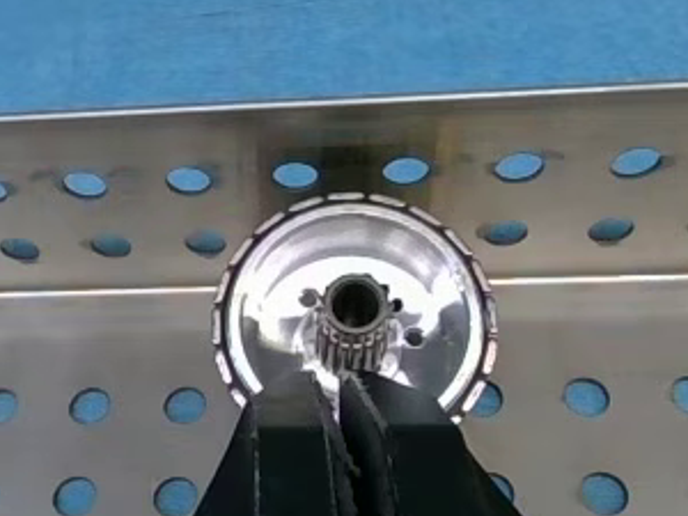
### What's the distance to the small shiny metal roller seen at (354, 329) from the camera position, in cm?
Looks like 11.1 centimetres.

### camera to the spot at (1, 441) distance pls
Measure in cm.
Estimated at 12.3 centimetres.

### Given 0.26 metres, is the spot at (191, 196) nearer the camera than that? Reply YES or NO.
YES

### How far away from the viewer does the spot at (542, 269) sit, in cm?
13.8 centimetres.

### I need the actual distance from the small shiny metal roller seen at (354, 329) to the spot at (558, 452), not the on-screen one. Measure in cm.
I get 3.4 centimetres.

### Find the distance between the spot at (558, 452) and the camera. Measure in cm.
Roughly 12.3 centimetres from the viewpoint.

